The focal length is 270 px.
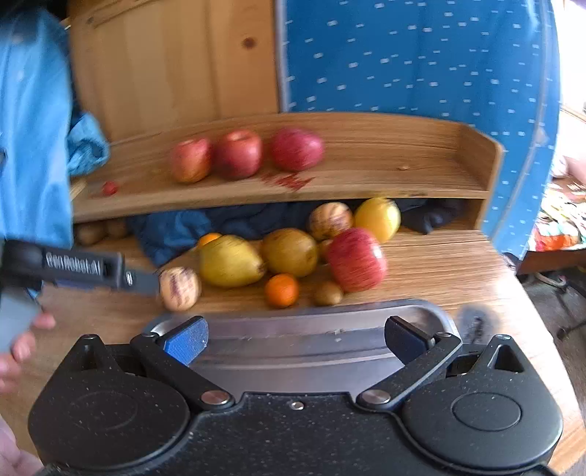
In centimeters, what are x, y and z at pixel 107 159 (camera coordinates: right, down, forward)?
(-31.6, -15.5, 35.9)

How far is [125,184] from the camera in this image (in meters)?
0.37

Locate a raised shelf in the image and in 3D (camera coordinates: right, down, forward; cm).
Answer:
(366, 182), at (8.7, -8.6, 32.4)

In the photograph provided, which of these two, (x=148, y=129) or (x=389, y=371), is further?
(x=148, y=129)

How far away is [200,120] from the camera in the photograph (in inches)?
14.17

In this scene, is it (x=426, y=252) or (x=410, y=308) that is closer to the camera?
(x=410, y=308)

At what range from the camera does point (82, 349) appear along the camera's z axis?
2.61 inches

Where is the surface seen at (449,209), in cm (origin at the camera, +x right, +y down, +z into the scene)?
(21.9, -6.1, 34.6)

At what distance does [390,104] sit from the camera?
34.8 centimetres

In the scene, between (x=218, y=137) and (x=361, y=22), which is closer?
(x=361, y=22)

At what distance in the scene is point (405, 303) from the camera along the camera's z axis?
246mm

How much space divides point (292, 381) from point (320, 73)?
36.5 centimetres

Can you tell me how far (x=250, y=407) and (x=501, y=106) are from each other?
0.48m

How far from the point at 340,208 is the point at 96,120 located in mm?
426

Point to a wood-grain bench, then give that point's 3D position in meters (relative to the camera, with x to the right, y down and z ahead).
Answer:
[439, 264], at (0.175, 0.014, 0.302)

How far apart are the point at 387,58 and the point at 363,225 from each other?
0.24 metres

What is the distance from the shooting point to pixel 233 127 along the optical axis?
13.93 inches

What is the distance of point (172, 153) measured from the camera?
0.32 m

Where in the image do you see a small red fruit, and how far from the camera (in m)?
[109,188], 0.342 m

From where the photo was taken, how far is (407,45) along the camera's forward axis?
275 millimetres

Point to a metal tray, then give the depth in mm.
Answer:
(311,351), 229 mm

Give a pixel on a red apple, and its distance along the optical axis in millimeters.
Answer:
(355,258), 240 millimeters
